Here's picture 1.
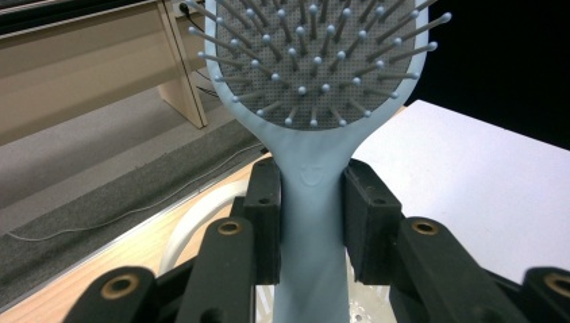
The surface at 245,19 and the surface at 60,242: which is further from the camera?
the surface at 60,242
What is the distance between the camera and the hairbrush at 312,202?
94mm
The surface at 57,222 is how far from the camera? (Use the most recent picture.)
1257mm
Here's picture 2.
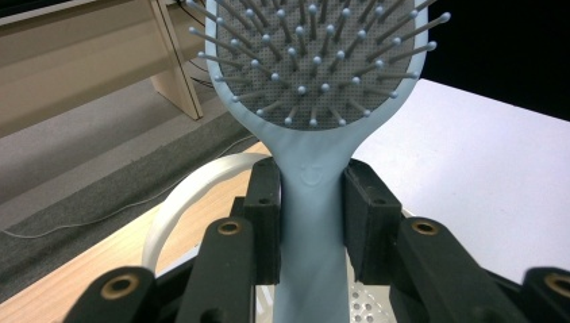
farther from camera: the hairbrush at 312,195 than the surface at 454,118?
nope
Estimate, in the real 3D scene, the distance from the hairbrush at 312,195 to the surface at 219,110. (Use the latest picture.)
1752mm
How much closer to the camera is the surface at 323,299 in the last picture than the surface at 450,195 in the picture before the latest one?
240mm
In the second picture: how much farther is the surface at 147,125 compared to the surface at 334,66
1628mm
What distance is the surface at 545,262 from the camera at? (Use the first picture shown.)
268mm
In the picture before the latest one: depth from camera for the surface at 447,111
452mm
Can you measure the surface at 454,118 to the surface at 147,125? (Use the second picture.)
1686mm
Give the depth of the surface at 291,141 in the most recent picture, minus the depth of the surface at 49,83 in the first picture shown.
-1075mm
